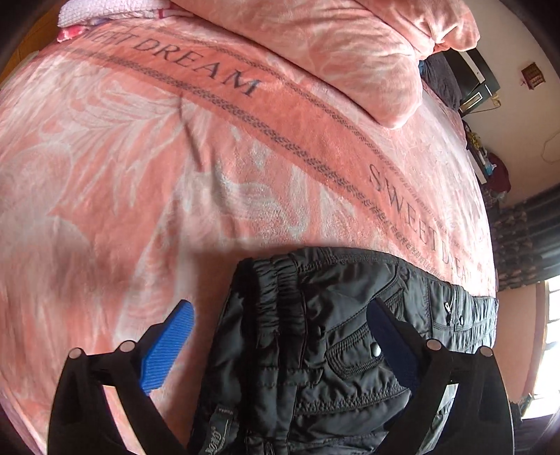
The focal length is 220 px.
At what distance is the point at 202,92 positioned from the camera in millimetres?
189

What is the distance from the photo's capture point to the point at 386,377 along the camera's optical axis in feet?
0.488

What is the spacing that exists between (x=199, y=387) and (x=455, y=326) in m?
0.374

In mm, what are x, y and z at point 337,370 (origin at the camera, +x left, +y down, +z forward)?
(-45, 111, 137)

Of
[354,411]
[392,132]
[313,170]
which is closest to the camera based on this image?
[354,411]

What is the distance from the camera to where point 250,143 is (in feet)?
0.633

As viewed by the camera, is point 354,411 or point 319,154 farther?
point 319,154

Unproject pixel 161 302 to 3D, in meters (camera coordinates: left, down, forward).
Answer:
(0.081, 0.050, 0.125)

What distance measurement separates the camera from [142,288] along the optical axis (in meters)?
0.121

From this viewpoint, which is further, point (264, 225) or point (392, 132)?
point (392, 132)

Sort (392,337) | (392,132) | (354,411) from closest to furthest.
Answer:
1. (392,337)
2. (354,411)
3. (392,132)

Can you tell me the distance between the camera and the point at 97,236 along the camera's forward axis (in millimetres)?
115

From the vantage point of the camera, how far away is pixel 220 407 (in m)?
0.103

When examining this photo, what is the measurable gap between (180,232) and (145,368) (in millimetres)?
106

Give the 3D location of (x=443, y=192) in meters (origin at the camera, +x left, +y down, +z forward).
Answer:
(-0.382, -0.087, 0.392)

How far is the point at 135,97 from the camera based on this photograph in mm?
154

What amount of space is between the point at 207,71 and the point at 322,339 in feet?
0.995

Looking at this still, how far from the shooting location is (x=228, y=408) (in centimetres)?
10.4

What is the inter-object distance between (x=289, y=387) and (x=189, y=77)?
1.030ft

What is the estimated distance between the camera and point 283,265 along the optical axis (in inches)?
6.02

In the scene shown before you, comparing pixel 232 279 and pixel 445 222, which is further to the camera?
pixel 445 222

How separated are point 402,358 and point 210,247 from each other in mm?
138

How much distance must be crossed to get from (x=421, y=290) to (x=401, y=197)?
140 millimetres
